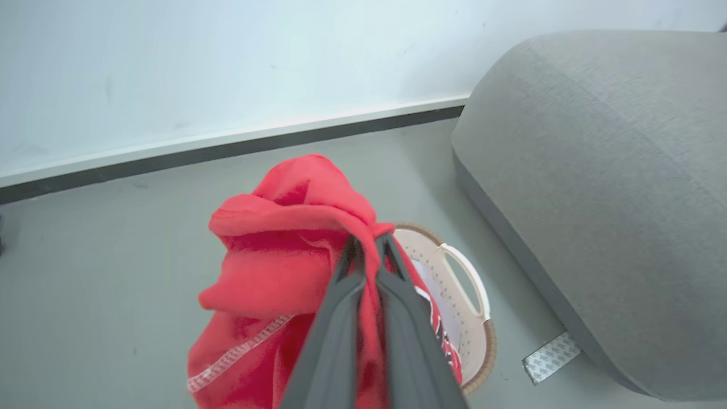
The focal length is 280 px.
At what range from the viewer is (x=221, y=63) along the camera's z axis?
49.2cm

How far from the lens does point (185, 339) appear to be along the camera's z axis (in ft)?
1.390

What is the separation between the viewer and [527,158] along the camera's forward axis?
0.425 metres

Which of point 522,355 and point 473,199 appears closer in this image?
point 522,355

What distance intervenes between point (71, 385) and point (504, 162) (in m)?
0.753

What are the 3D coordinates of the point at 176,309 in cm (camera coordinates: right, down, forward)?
(-31.1, 15.4, 44.8)

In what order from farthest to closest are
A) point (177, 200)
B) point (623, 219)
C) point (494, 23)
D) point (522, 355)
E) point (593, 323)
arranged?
point (494, 23) > point (177, 200) > point (522, 355) > point (593, 323) > point (623, 219)

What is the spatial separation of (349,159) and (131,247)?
483 millimetres

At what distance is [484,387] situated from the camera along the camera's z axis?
43.3cm

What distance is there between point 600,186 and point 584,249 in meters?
0.091

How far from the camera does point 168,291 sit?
46.4cm

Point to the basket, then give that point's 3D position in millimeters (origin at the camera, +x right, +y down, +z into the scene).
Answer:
(488, 347), at (148, 156, 323)

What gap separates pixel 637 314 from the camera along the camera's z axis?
0.330 metres

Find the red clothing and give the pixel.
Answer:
(278, 267)

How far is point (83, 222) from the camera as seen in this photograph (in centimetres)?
51.4

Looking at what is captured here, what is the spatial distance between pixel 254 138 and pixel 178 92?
0.542ft

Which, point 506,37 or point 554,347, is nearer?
point 554,347

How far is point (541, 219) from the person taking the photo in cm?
42.8

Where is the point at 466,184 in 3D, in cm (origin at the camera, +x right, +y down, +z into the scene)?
(22.2, -6.9, 60.2)
